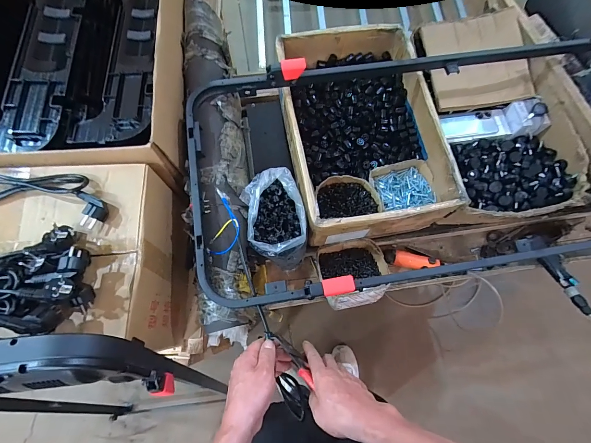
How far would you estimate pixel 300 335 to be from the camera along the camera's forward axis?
1337 millimetres

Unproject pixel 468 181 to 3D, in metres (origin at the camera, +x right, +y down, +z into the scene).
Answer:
(0.442, -0.101, 0.757)

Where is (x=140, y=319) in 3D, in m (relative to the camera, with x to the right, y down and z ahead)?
(-0.264, 0.166, 0.503)

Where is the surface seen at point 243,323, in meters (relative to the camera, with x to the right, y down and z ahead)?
(-0.097, 0.191, 0.555)

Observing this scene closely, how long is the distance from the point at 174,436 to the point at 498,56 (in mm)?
1714

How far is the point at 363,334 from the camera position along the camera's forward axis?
4.338 ft

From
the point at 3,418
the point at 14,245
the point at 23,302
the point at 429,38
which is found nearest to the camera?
the point at 23,302

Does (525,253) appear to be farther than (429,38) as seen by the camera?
No

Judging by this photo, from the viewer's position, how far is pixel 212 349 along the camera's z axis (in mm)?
915

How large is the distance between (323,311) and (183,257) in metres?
0.85

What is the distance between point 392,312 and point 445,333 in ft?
0.82

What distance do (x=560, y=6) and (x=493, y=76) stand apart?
0.34 m

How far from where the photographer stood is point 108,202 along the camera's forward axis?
0.53 meters

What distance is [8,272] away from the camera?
445mm

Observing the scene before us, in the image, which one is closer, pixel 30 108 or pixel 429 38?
pixel 30 108

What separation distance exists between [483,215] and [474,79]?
40.0 cm

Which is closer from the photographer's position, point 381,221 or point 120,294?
point 120,294

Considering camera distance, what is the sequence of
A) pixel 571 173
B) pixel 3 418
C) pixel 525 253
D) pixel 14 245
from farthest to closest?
pixel 3 418 > pixel 571 173 > pixel 525 253 > pixel 14 245

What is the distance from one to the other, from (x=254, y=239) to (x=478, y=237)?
0.66 metres

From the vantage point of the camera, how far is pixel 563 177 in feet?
2.50

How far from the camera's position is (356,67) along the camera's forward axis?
0.71 meters

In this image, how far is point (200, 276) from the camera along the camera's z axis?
0.53 meters

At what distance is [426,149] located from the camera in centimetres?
76.6
